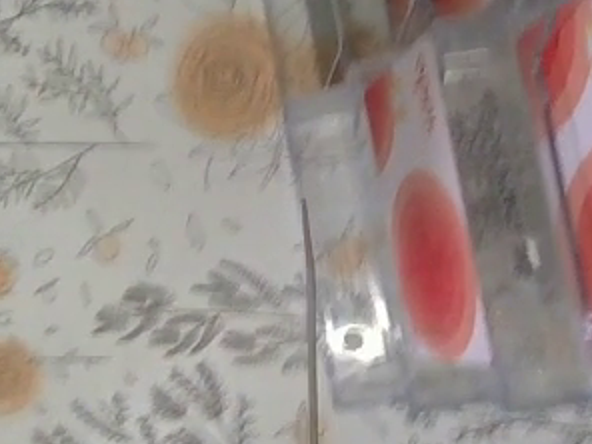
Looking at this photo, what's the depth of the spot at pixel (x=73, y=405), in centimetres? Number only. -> 29.1
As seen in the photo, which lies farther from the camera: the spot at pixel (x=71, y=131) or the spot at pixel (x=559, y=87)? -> spot at pixel (x=71, y=131)
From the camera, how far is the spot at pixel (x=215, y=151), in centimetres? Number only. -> 28.6
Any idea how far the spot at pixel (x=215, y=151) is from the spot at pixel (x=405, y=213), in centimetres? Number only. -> 8.6
